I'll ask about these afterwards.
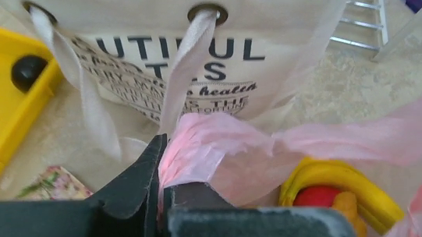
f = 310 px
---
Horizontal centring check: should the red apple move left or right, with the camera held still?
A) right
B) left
B)
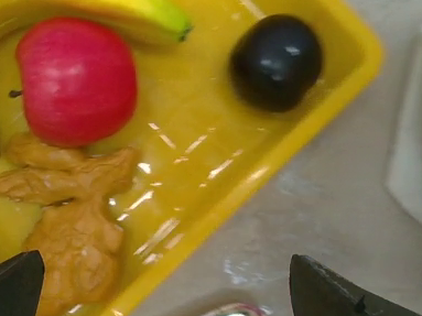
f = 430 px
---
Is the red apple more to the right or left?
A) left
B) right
A)
